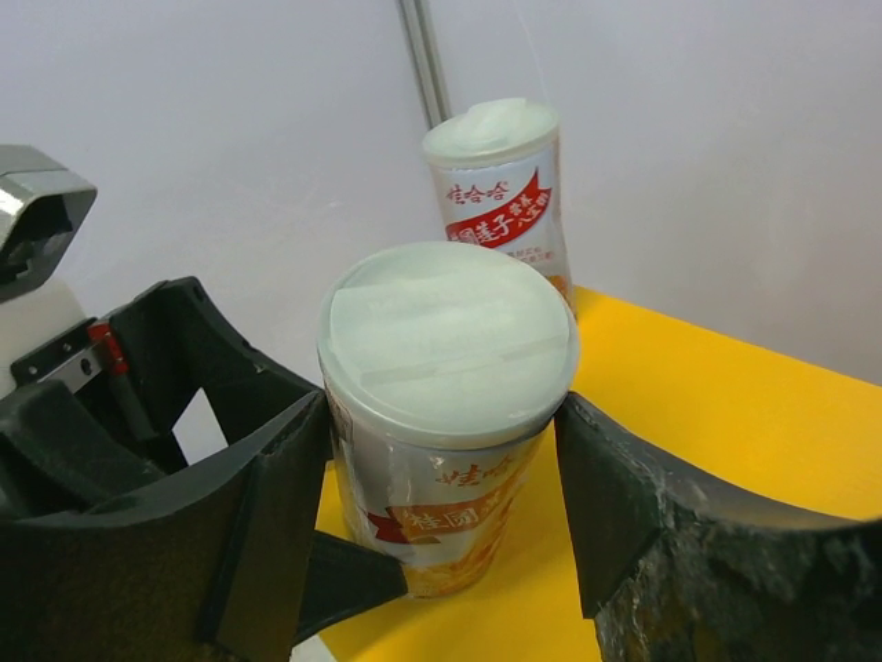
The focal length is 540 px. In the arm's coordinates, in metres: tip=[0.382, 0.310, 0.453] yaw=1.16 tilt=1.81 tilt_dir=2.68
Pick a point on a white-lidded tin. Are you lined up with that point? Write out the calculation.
White-lidded tin: at (448, 344)
Going straight down, the gripper lands at: (443, 404)
Offset right in the picture ≈ 0.008 m
Offset up in the picture ≈ -0.011 m (measured parallel to the ground, though from here the point appears above the landing spot)
Picture right, in the arm's axes = (cos(yaw), sin(yaw)) = (cos(1.16), sin(1.16)) = (0.399, 0.917)
Picture up, in the arm's axes = (-sin(yaw), cos(yaw)) = (-0.917, 0.399)
Move = offset right * picture right + offset up * picture up = 0.008 * (0.399, 0.917) + (-0.011) * (-0.917, 0.399) = (0.013, 0.003) m
Goal = tip + move = (0.382, 0.310) + (0.013, 0.003) = (0.395, 0.313) m
Distance to move = sqrt(0.013^2 + 0.003^2) = 0.013 m
Lined up (within 0.02 m)? 0.013 < 0.02, so yes
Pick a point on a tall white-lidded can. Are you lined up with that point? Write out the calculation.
Tall white-lidded can: at (494, 159)
Going straight down, the gripper lands at: (443, 404)
Offset right in the picture ≈ 0.026 m
Offset up in the picture ≈ 0.130 m
Picture right, in the arm's axes = (cos(yaw), sin(yaw)) = (cos(1.16), sin(1.16)) = (0.399, 0.917)
Picture up, in the arm's axes = (-sin(yaw), cos(yaw)) = (-0.917, 0.399)
Move = offset right * picture right + offset up * picture up = 0.026 * (0.399, 0.917) + 0.130 * (-0.917, 0.399) = (-0.109, 0.076) m
Goal = tip + move = (0.382, 0.310) + (-0.109, 0.076) = (0.273, 0.386) m
Distance to move = sqrt((-0.109)^2 + 0.076^2) = 0.133 m
Lined up (within 0.02 m)? 0.133 >= 0.02, so no
